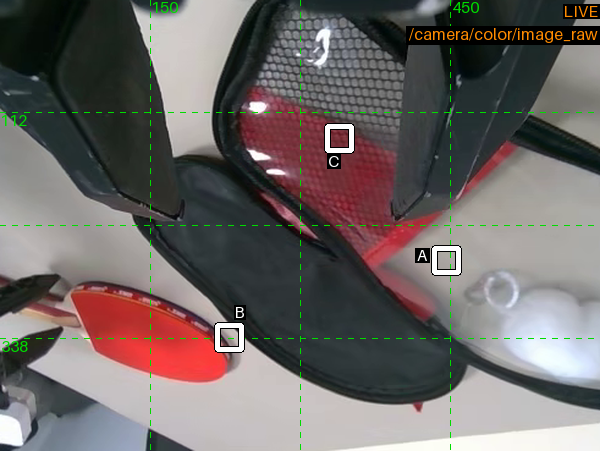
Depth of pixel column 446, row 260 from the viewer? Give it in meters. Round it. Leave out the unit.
0.27
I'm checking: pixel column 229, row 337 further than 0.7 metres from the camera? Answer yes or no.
No
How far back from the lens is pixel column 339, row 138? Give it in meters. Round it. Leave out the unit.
0.23
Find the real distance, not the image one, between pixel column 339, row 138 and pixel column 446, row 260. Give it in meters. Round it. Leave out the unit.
0.10
